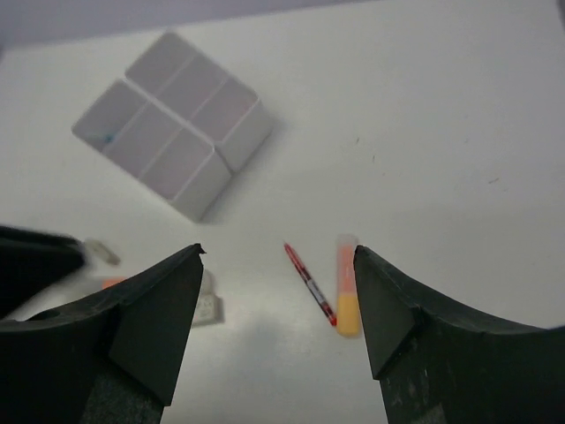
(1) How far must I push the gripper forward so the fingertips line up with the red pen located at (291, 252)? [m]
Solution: Around 0.158 m.
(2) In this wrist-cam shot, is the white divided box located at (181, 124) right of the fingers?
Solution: No.
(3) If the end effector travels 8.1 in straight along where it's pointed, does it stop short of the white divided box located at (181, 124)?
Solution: Yes.
